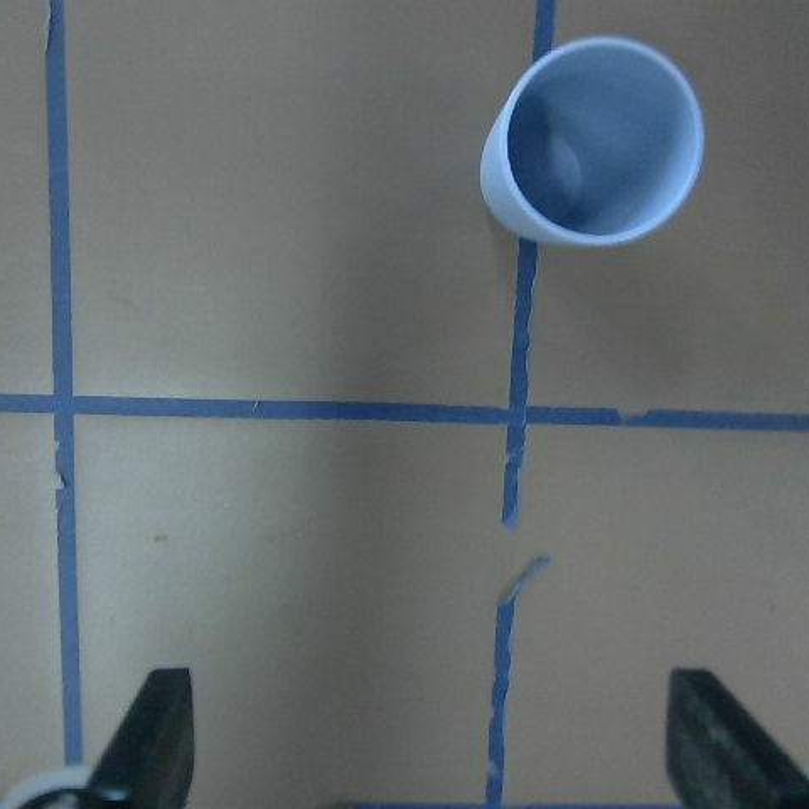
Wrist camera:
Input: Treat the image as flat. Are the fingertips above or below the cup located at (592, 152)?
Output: below
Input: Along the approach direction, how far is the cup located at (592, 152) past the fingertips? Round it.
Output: 0.26 m
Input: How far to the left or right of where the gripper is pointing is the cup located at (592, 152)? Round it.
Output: right 0.10 m
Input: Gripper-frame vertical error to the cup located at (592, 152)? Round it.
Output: up 0.16 m
